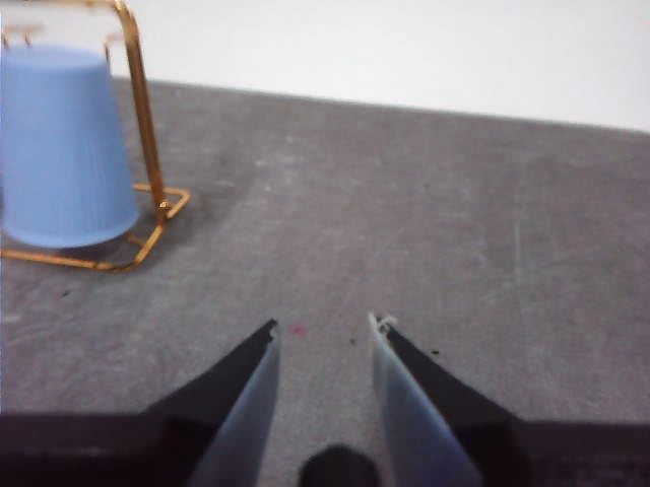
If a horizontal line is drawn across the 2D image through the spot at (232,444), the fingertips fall above it.
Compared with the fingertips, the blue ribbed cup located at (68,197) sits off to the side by 15.8 cm to the left.
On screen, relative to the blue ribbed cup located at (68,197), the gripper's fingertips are lower.
